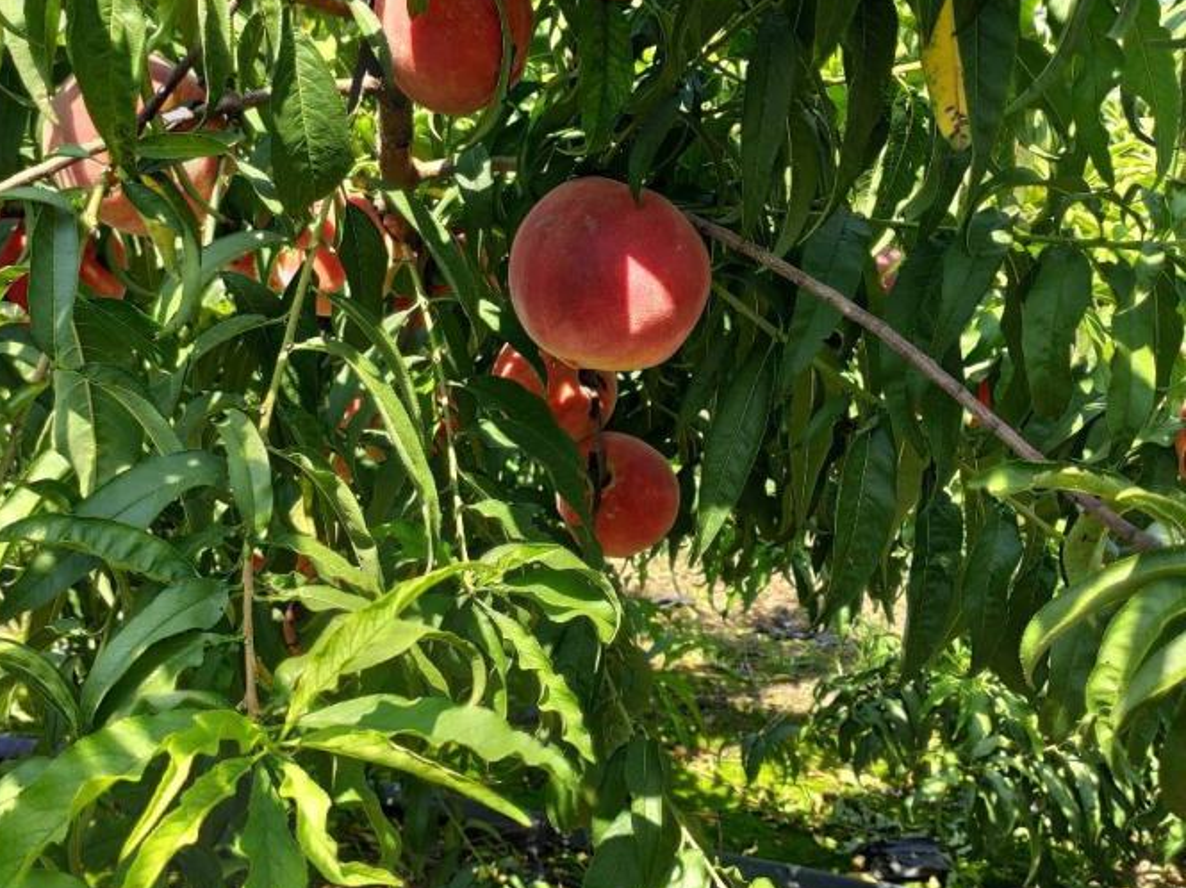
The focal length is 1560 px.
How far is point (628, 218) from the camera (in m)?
0.634
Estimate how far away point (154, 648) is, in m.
0.434
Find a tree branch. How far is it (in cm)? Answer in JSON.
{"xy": [922, 370], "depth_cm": 54.8}
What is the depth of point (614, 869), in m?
0.640
